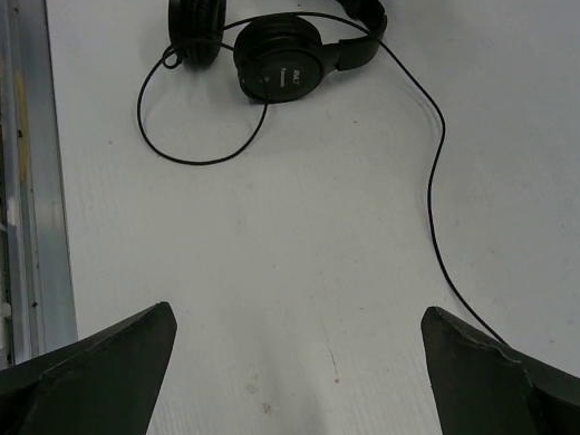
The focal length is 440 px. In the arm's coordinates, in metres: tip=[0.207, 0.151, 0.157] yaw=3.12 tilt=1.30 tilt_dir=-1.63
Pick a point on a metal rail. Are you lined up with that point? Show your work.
Metal rail: pixel (27, 219)
Spot straight below the gripper: (276, 382)
Gap right in the image ≈ -0.178 m
Gap up in the image ≈ 0.105 m
Image right, in the arm's axes = (cos(yaw), sin(yaw)) = (cos(3.12), sin(3.12)) = (-1.000, 0.022)
Image up, in the arm's axes = (-sin(yaw), cos(yaw)) = (-0.022, -1.000)
Move = gap right × image right + gap up × image up = -0.178 × (-1.000, 0.022) + 0.105 × (-0.022, -1.000) = (0.176, -0.109) m
Target = tip + move = (0.207, 0.151) + (0.176, -0.109) = (0.383, 0.042) m
Length of the move = √(0.176² + (-0.109)²) = 0.207 m
Lined up (within 0.02 m)? 0.207 ≥ 0.02, so no
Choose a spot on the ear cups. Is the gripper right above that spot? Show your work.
Ear cups: pixel (278, 58)
Spot straight below the gripper: (276, 382)
Gap right in the image ≈ -0.013 m
Gap up in the image ≈ 0.219 m
Image right, in the arm's axes = (cos(yaw), sin(yaw)) = (cos(3.12), sin(3.12)) = (-1.000, 0.022)
Image up, in the arm's axes = (-sin(yaw), cos(yaw)) = (-0.022, -1.000)
Move = gap right × image right + gap up × image up = -0.013 × (-1.000, 0.022) + 0.219 × (-0.022, -1.000) = (0.008, -0.219) m
Target = tip + move = (0.207, 0.151) + (0.008, -0.219) = (0.215, -0.068) m
Length of the move = √(0.008² + (-0.219)²) = 0.219 m
Lined up (within 0.02 m)? 0.219 ≥ 0.02, so no
